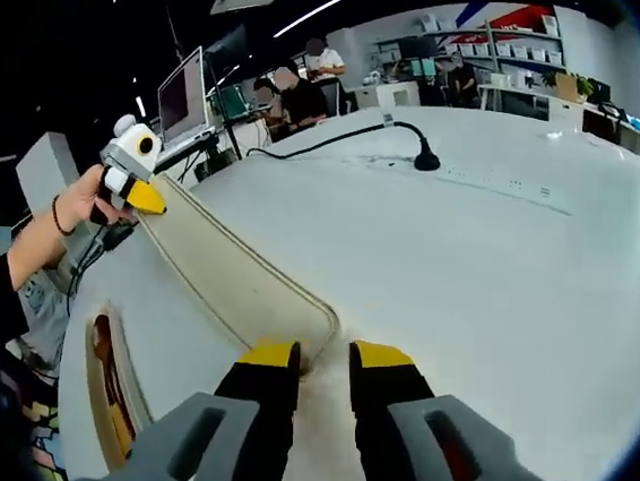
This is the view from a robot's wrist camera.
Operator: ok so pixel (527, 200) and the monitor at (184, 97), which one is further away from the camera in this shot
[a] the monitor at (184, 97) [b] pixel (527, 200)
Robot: a
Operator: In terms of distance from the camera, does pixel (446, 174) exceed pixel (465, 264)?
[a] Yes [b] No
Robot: a
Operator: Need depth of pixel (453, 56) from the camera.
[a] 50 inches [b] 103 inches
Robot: b
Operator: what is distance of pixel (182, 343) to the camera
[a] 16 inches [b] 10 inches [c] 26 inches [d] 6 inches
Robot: d
